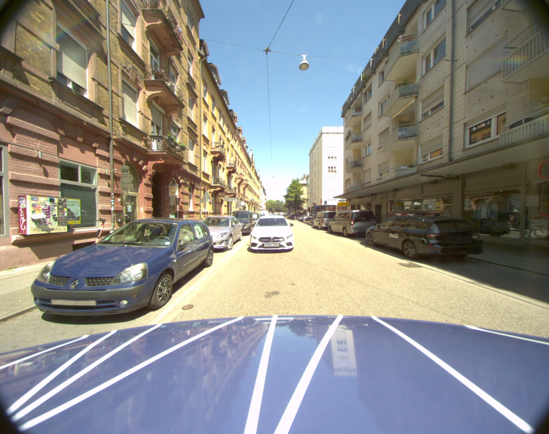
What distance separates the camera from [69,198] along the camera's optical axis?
6.25 metres

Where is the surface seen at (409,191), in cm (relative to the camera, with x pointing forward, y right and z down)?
(1399, 973, -201)

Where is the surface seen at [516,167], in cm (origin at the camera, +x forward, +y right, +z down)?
(775, 967, -206)

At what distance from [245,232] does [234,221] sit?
288 cm

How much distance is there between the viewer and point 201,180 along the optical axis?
17.2m

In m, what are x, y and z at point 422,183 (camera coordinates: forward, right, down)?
(12.29, 9.36, -2.27)

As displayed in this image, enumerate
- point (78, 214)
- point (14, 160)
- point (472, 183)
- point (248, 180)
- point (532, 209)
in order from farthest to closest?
1. point (248, 180)
2. point (472, 183)
3. point (532, 209)
4. point (78, 214)
5. point (14, 160)

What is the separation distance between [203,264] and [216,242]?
211cm

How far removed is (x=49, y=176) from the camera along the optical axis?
566 centimetres

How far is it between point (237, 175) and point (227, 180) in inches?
257

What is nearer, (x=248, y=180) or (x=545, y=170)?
(x=545, y=170)

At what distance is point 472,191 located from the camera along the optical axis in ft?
31.0

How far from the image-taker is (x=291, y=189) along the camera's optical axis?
6137cm

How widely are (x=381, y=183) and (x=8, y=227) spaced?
20214 millimetres

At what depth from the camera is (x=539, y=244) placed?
7.31m

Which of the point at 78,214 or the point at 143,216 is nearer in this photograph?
the point at 78,214

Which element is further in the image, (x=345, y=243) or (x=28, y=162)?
(x=345, y=243)

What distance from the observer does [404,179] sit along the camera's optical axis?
37.7 feet

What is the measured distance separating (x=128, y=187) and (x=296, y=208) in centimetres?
5244

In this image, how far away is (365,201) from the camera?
68.1ft

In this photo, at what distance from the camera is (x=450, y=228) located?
5697 mm

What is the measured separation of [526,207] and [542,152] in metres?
2.41

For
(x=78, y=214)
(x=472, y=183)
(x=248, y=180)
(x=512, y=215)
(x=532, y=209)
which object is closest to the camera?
(x=78, y=214)
